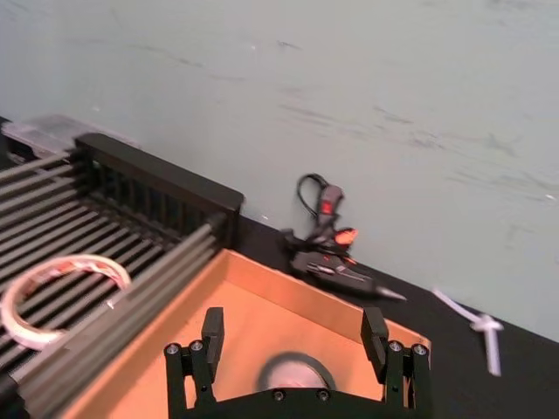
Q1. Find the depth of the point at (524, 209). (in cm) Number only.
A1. 31.5

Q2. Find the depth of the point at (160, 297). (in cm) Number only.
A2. 26.4

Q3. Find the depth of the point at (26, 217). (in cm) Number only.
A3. 35.9

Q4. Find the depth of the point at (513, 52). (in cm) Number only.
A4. 26.8

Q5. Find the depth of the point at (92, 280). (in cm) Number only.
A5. 31.3

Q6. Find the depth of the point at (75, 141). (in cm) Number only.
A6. 37.9

